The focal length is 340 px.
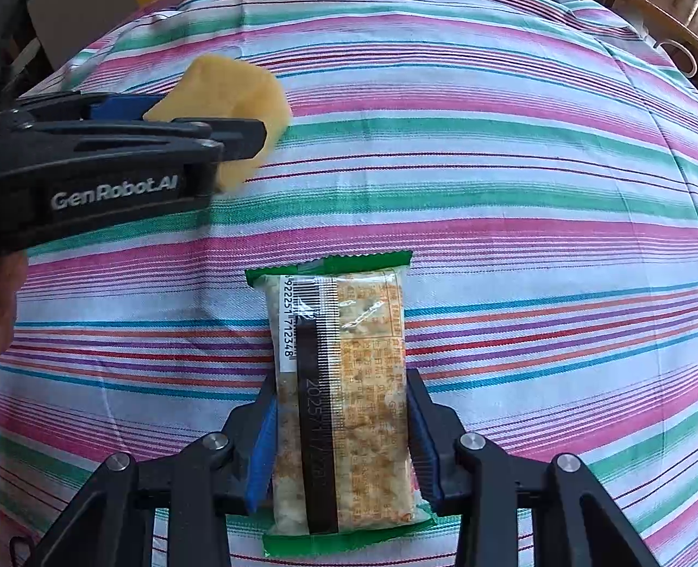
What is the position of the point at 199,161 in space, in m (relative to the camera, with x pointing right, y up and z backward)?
(-0.041, 0.034, -0.081)

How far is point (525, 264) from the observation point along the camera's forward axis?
0.133 m

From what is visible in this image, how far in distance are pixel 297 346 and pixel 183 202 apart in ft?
0.187

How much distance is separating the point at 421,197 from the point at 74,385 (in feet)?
0.650

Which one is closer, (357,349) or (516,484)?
(516,484)

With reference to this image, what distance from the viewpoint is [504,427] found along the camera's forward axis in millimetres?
114

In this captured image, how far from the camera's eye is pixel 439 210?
0.142 meters

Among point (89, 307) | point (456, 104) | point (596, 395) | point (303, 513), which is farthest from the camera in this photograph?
point (456, 104)

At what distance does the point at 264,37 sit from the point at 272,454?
0.835 feet

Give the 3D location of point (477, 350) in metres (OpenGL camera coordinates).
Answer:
(0.051, -0.027, -0.124)

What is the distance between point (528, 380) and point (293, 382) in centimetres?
9.4

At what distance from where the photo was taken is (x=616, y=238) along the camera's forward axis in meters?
0.135

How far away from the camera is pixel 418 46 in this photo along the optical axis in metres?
0.179

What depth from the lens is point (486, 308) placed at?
0.129 metres

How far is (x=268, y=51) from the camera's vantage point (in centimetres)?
18.2

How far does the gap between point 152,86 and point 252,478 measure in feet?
0.837

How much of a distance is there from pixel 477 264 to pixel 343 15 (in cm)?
21.0

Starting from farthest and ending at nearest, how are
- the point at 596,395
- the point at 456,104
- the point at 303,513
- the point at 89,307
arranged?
the point at 456,104 > the point at 89,307 > the point at 596,395 > the point at 303,513

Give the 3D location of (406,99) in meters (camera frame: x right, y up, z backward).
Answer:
(0.032, 0.102, -0.163)

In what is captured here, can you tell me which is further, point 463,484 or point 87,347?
point 87,347

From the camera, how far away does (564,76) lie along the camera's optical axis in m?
0.172

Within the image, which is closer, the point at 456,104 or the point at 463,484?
the point at 463,484

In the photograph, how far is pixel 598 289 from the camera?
0.420 feet
